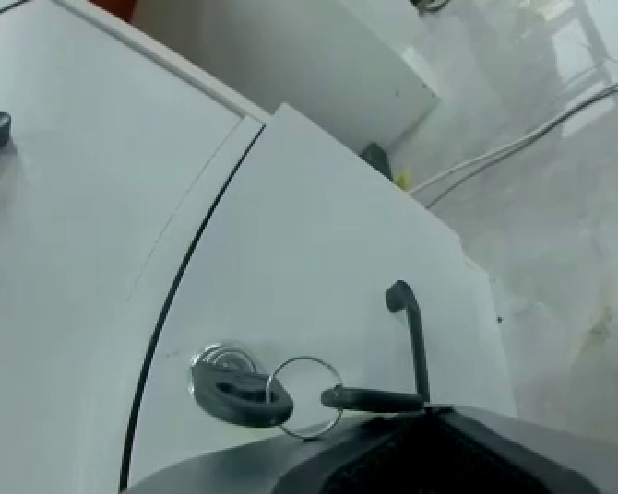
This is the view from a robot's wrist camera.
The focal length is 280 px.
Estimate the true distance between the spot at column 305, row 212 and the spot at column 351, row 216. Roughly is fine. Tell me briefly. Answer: Close to 4 cm.
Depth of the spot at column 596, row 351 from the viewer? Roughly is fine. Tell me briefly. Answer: Roughly 12 cm.
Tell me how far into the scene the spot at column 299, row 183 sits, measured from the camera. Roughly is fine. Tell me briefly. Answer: Roughly 18 cm from the viewpoint.
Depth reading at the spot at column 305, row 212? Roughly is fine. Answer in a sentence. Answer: That's 17 cm.
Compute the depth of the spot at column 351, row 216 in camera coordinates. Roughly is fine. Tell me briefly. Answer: Approximately 19 cm.
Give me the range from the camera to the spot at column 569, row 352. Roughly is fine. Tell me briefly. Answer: Somewhere near 13 cm.
